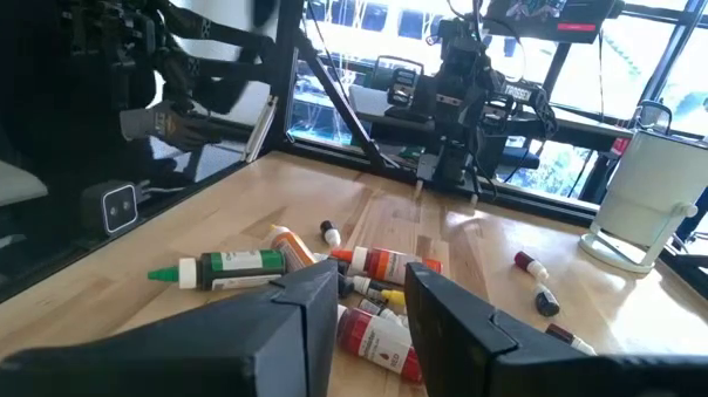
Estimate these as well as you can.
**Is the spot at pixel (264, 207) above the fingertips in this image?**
Yes.

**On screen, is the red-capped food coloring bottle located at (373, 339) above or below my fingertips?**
Below.

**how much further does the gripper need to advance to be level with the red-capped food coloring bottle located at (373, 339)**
5.9 in.

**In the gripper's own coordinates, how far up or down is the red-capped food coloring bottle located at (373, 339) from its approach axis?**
Down by 5.7 in.

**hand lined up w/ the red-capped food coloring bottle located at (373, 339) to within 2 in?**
No.

